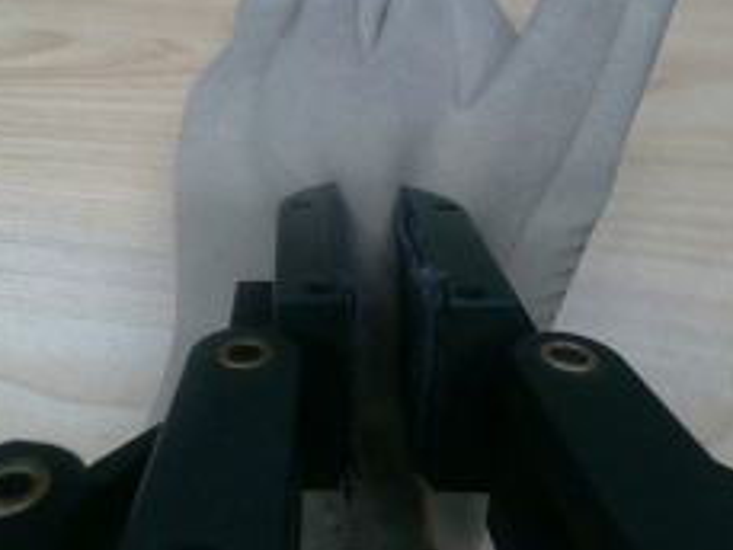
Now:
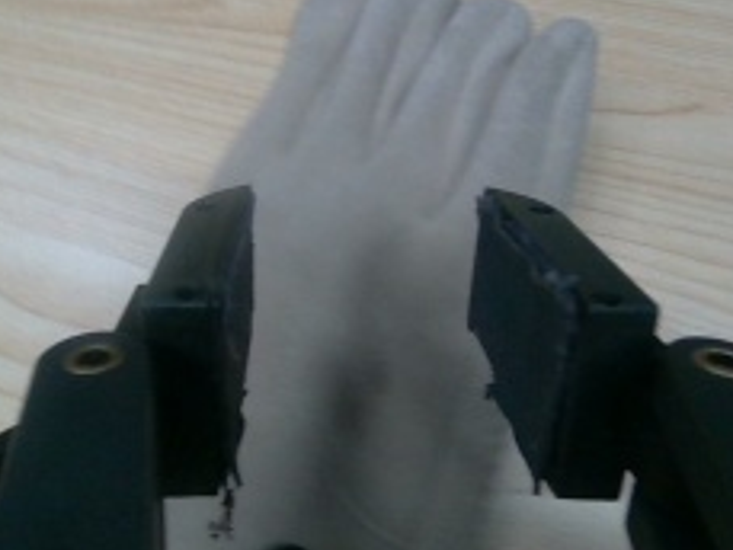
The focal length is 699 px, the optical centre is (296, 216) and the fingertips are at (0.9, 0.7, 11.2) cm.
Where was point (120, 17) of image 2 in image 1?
[85, 78]
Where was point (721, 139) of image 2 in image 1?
[688, 111]
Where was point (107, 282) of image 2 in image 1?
[143, 354]
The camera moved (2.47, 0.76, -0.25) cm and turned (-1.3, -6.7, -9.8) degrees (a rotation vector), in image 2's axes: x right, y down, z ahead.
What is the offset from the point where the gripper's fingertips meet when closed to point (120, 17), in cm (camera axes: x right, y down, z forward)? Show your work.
In image 1: (85, 78)
Lens distortion: small
Without the rotation = (85, 78) rotated by (1.3, 6.7, 9.8) degrees = (197, 39)
Parallax in x = 197 - 120 = 77 px
Pixels from centre = 197 - 296 = -99 px
Depth = (focal length × move right - pixels from centre × move ahead) / parallax = (699 × 2.47 - (-99) × (-0.25)) / 77 = (1726.53 - 24.75) / 77 = 1701.78 / 77 = 22.1 cm
Right of the camera = (x - centre x) × depth / focal length = (120 - 296) × 22.1 / 699 = -5.6 cm
Down from the camera = (y - centre y) × depth / focal length = (17 - 216) × 22.1 / 699 = -6.3 cm
From the fingertips = (right, down, depth) - fingertips = (-5.6, -6.3, 22.1) - (0.9, 0.7, 11.2) = (-6.5, -7.0, 10.9) cm
Would the fingertips close on that exact spot? no
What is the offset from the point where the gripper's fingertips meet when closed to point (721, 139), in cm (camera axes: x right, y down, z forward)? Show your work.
In image 1: (688, 111)
Lens distortion: small
Without the rotation = (688, 111) rotated by (1.3, 6.7, 9.8) degrees = (820, 167)
Parallax in x = 820 - 721 = 99 px
Pixels from centre = 820 - 296 = 524 px
Depth = (focal length × move right - pixels from centre × move ahead) / parallax = (699 × 2.47 - 524 × (-0.25)) / 99 = (1726.53 - (-131)) / 99 = 1857.53 / 99 = 18.8 cm
Right of the camera ≈ 11.6 cm
Down from the camera ≈ -2.1 cm
From the fingertips = (right, down, depth) - fingertips = (11.6, -2.1, 18.8) - (0.9, 0.7, 11.2) = (10.7, -2.8, 7.6) cm
Would the fingertips close on that exact spot? no
